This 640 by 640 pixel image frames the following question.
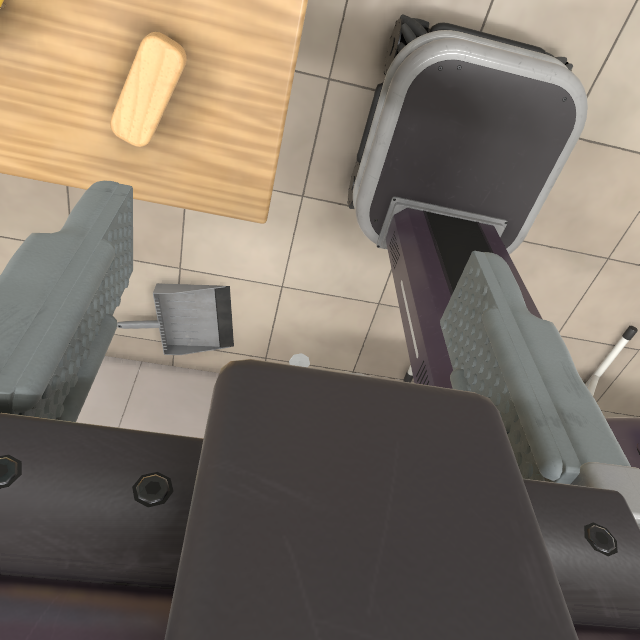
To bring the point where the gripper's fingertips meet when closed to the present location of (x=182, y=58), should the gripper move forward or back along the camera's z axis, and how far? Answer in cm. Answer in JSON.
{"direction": "forward", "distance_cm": 27.8}

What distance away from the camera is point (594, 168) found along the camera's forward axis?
1.377m

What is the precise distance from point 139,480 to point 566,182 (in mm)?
1538

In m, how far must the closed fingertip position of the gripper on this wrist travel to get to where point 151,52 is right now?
0.360

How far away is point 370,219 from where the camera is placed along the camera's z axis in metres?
1.187

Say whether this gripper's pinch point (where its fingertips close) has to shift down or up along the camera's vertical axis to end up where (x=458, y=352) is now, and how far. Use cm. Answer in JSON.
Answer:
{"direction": "down", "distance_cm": 2.7}

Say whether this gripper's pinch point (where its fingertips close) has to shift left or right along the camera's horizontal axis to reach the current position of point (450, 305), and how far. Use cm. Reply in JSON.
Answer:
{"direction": "right", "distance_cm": 4.6}

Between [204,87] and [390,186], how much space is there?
70.9 centimetres

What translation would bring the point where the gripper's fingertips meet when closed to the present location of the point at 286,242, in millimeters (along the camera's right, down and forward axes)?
(-88, -199, 1350)

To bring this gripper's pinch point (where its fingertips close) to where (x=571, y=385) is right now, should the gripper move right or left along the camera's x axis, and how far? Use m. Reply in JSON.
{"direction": "right", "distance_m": 0.059}

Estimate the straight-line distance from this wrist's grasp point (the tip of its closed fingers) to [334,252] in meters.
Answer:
1.384

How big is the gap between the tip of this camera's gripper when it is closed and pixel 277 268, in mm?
1416

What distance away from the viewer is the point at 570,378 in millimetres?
118

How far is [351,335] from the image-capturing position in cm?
172.8

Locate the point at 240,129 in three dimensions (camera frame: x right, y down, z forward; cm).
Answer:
(-7.4, -17.8, 50.4)

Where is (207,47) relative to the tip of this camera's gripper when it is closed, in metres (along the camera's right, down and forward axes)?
(-0.090, -0.215, 0.302)

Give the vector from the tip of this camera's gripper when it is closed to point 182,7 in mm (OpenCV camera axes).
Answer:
(-107, -238, 283)

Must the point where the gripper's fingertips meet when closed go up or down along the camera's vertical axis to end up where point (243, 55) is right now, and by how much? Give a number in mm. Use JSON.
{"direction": "up", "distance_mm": 210}

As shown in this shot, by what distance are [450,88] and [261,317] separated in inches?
35.37

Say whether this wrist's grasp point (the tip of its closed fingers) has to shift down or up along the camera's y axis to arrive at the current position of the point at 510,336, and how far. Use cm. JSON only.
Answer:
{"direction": "down", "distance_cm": 2.1}
